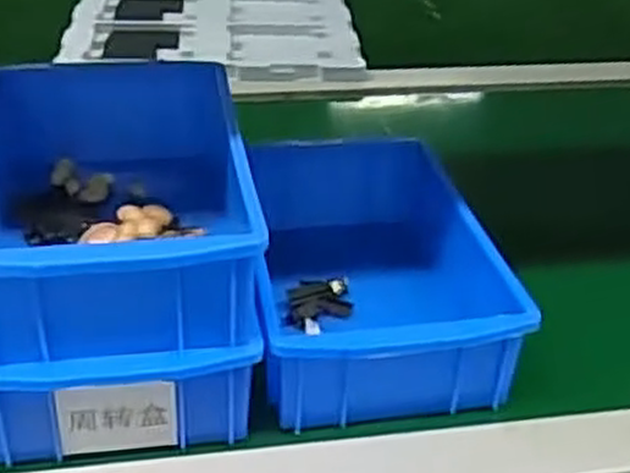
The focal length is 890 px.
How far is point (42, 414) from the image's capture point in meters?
0.404

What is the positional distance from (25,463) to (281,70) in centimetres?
48.5

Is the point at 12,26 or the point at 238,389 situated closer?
the point at 238,389

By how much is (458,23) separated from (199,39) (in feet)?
0.978

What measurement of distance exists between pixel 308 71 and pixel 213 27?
0.436 feet

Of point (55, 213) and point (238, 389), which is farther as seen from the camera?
point (55, 213)

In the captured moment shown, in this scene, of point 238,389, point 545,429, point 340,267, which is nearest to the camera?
point 238,389

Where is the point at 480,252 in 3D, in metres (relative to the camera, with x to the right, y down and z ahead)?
(0.090, 0.009, 0.482)

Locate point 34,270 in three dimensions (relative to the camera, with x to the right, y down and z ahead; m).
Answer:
(-0.114, 0.014, 0.361)

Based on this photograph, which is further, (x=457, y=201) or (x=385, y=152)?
(x=385, y=152)

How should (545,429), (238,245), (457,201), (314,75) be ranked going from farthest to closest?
(314,75) → (457,201) → (545,429) → (238,245)

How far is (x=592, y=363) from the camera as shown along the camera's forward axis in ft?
2.380

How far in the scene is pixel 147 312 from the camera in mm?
377

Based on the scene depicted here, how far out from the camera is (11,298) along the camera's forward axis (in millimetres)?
361

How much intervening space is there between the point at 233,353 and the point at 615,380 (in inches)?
16.55

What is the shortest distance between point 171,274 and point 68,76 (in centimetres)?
19.8

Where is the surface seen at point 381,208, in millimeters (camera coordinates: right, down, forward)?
(44, -19, 586)

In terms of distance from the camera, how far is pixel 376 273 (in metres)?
0.575

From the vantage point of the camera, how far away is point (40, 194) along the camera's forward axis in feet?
1.593

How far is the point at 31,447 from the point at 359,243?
0.826ft

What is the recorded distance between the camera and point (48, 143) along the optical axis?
516 mm

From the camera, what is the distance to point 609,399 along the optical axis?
72.3 cm

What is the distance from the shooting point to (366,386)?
435 millimetres
